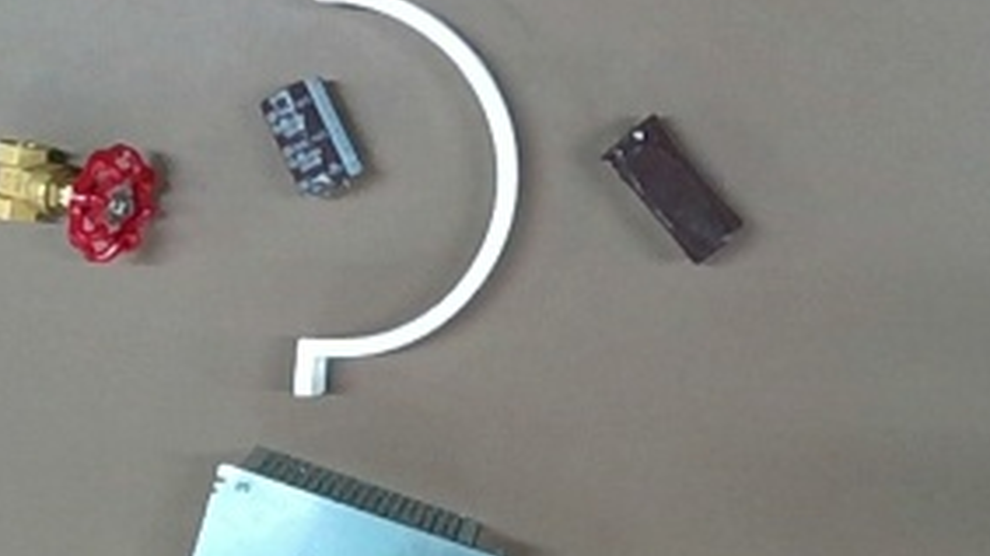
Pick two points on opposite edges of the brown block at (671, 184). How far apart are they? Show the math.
Real span ≈ 6.2 cm
Endpoints: (628, 133), (722, 245)
Span in the image = √((722 − 628)² + (245 − 133)²) = 146 px
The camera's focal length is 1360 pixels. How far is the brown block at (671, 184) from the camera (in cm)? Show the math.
Depth = focal length × real span / span in the image = 1360 × 6.2 / 146 = 57.8 cm
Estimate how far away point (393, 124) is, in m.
0.603
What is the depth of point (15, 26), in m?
0.616
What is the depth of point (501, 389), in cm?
60.6
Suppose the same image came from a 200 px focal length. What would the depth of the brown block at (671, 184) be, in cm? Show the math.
Depth = focal length × real span / span in the image = 200 × 6.2 / 146 = 8.5 cm
